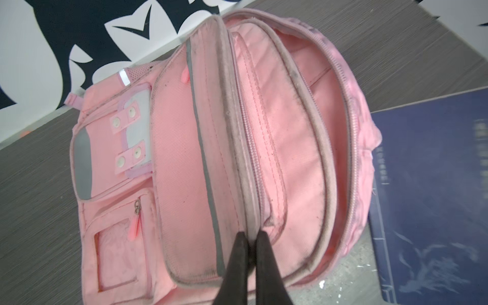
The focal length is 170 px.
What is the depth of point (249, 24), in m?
0.143
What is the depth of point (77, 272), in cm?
28.1
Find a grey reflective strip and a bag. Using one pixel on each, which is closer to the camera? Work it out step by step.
Grey reflective strip: pixel (82, 147), depth ≈ 24.5 cm
Bag: pixel (226, 139), depth ≈ 10.4 cm
Compare the depths: 10.4 < 24.5
Answer: bag
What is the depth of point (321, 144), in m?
0.108
